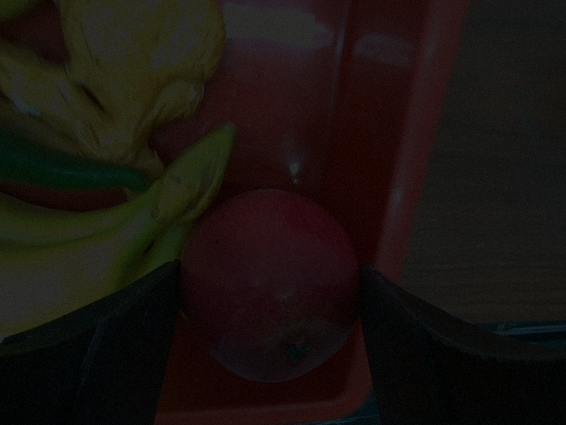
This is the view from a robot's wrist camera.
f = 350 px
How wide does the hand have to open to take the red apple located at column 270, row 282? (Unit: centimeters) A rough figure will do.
7 cm

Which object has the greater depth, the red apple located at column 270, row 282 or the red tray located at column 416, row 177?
the red tray

